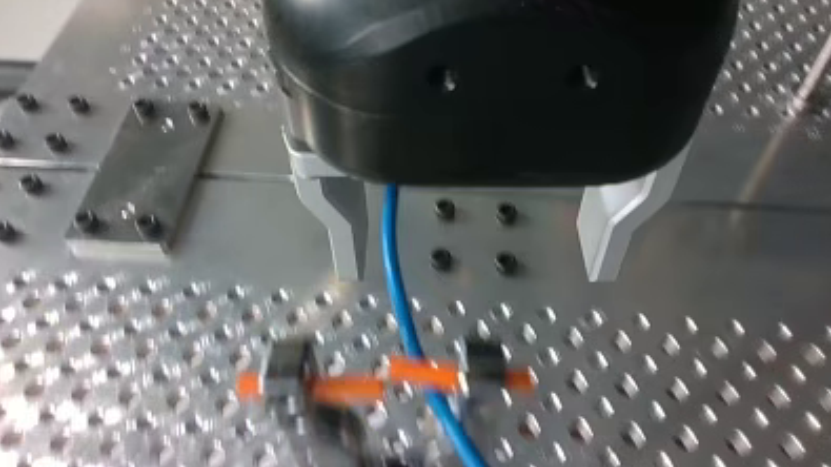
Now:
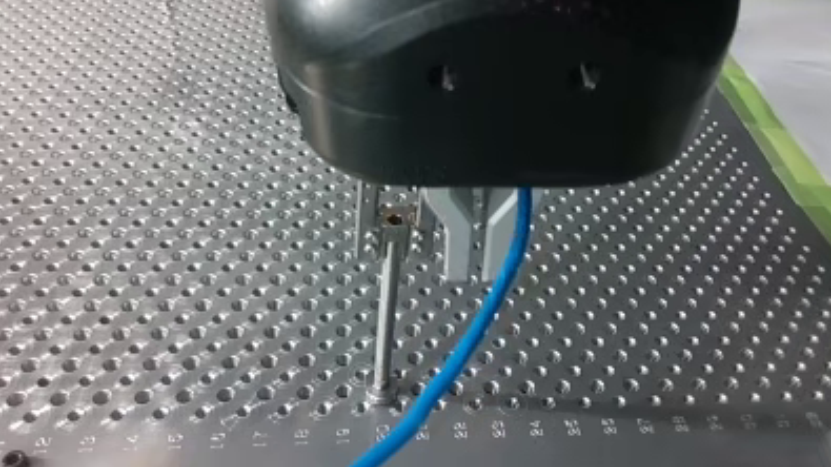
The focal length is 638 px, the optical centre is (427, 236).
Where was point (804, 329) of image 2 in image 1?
out of view
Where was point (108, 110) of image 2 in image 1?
out of view
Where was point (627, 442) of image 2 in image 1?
out of view
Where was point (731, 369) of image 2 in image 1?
out of view
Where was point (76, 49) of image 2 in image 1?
out of view
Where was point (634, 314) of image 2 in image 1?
out of view
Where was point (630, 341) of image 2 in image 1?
out of view
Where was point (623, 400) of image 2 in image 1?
out of view
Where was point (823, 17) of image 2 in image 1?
out of view
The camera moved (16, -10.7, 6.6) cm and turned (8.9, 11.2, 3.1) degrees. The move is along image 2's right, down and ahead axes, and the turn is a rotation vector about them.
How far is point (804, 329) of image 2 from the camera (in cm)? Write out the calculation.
Match in image 1: out of view, so can't triangulate
Depth by eye ≈ 40.3 cm
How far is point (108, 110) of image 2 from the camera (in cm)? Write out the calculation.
Match in image 1: out of view, so can't triangulate
Depth by eye ≈ 50.1 cm
